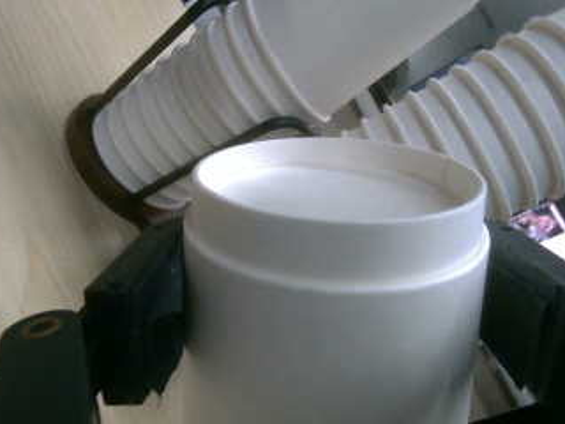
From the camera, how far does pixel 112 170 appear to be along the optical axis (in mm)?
240

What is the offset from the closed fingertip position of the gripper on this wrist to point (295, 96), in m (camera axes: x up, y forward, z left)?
(0.069, 0.095, 0.004)

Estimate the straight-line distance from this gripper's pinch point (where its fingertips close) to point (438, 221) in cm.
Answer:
5.6

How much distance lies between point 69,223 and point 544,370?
22.2cm

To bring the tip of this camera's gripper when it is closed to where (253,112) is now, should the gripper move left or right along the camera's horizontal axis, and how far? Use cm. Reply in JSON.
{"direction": "left", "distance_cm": 2.7}

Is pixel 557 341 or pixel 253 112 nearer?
pixel 557 341

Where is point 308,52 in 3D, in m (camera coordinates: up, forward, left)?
(0.081, 0.194, -0.013)

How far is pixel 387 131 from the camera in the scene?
192 mm

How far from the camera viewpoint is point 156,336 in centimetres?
6.8

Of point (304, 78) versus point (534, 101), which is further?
point (304, 78)

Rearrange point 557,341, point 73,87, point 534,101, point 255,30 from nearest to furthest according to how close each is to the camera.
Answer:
point 557,341, point 534,101, point 255,30, point 73,87

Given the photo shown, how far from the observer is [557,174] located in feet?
0.569

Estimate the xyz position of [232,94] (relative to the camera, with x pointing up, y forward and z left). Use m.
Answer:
(0.063, 0.207, 0.027)

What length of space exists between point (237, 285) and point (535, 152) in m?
0.170

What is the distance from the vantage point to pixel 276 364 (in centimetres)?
6.1

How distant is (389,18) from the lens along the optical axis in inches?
7.35

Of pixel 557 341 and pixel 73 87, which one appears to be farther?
pixel 73 87

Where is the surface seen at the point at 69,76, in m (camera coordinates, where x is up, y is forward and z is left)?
(0.094, 0.268, 0.147)

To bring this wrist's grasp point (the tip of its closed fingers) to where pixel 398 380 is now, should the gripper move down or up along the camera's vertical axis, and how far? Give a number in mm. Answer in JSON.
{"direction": "down", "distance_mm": 20}

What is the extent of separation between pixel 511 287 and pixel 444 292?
22mm

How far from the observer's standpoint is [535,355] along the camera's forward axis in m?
0.063

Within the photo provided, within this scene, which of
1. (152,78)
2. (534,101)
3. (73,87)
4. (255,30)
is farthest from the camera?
(73,87)

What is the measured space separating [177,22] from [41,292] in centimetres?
16.2

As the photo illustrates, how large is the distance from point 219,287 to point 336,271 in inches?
0.80

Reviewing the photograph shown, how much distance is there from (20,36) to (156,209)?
140mm

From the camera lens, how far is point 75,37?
291 mm

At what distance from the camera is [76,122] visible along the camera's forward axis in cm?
23.6
